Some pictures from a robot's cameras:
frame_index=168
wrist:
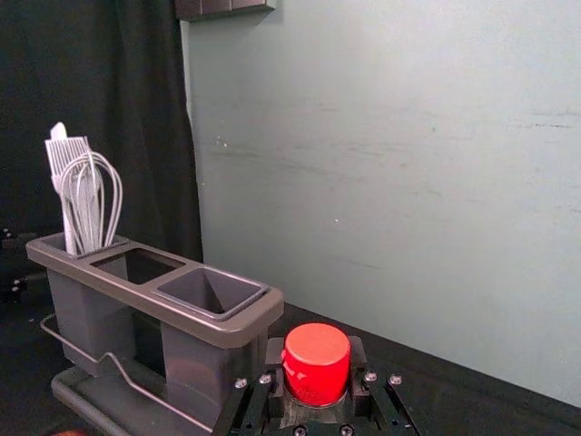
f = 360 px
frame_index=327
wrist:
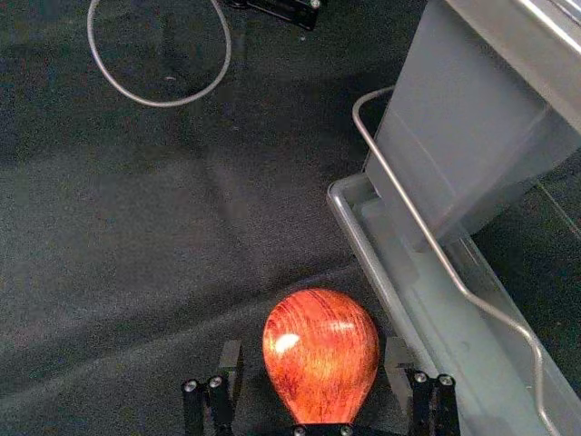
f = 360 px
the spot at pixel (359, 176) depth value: 23.5 centimetres.
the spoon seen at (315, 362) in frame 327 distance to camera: 17.5 centimetres.
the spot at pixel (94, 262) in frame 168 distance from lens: 27.7 centimetres.
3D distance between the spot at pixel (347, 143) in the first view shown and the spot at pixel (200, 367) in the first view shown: 59.9 centimetres.
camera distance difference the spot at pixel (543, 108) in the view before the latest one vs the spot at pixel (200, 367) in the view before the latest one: 32.7 centimetres.
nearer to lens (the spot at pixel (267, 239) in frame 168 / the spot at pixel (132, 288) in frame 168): The spot at pixel (132, 288) in frame 168.
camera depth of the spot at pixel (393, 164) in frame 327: 17.2 centimetres.
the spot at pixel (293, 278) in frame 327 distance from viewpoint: 22.3 centimetres.
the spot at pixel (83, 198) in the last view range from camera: 24.4 centimetres.
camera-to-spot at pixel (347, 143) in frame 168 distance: 74.4 centimetres.
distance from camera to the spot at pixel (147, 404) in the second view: 19.3 centimetres.
